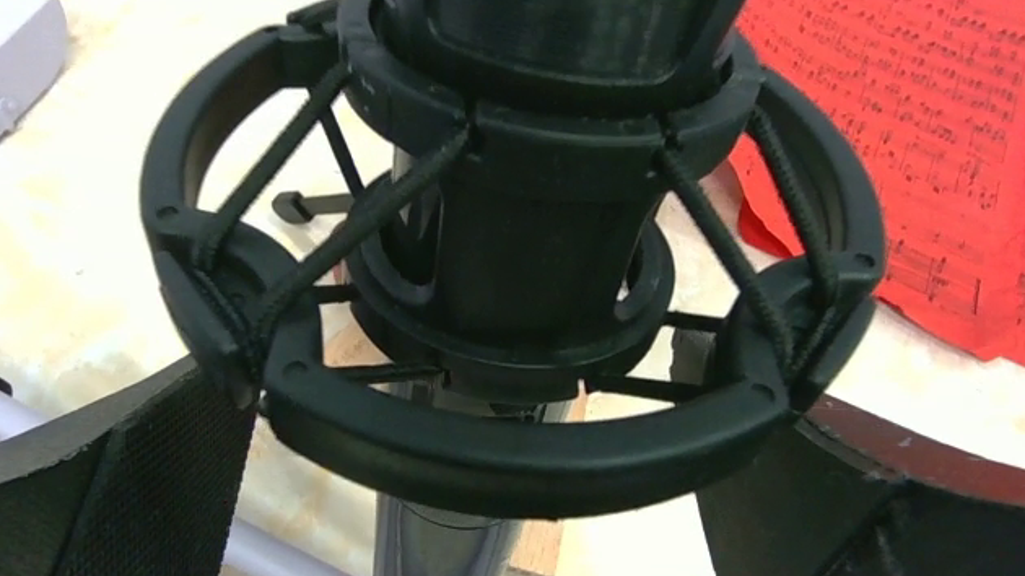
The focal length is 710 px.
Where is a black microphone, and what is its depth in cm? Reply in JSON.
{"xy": [534, 52], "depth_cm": 7.9}
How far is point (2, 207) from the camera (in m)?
0.334
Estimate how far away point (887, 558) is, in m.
0.074
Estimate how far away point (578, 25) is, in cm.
7.6
